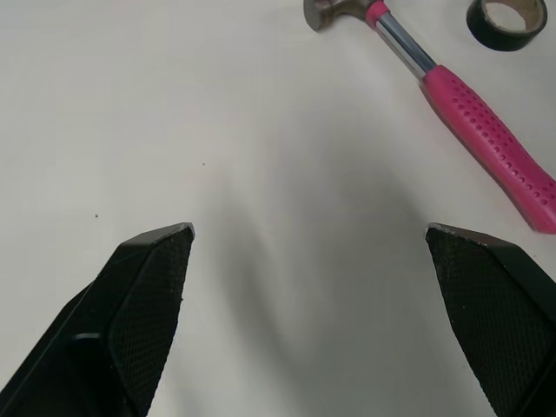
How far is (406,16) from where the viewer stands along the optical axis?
0.644 ft

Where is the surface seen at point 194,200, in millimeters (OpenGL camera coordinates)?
(-39, 4, -160)

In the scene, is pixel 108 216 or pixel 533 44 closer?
pixel 108 216

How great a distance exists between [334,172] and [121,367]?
12.8 centimetres

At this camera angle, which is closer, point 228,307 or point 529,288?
point 529,288

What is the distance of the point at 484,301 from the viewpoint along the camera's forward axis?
7.3 cm

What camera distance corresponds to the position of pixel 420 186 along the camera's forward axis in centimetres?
16.4

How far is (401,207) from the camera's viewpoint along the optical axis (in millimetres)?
160

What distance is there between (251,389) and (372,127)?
133 mm

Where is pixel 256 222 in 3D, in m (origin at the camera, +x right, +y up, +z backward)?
(-0.010, -0.007, -0.157)

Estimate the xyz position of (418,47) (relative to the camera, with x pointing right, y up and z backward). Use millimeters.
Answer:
(76, 87, -183)

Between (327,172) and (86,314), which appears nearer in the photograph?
(86,314)

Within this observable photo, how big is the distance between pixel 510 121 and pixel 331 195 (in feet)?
0.349

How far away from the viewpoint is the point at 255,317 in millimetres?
143

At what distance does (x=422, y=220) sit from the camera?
15.8 centimetres

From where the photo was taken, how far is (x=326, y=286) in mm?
147

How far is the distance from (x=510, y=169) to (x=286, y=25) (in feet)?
0.458

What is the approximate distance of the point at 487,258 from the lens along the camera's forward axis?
0.072 m

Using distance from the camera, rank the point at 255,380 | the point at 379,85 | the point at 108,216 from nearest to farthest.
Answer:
the point at 255,380 → the point at 108,216 → the point at 379,85

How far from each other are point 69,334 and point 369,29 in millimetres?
203

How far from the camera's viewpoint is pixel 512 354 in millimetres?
64

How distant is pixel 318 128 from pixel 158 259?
0.121 meters

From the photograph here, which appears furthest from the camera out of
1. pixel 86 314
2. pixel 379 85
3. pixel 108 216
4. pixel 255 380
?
pixel 379 85
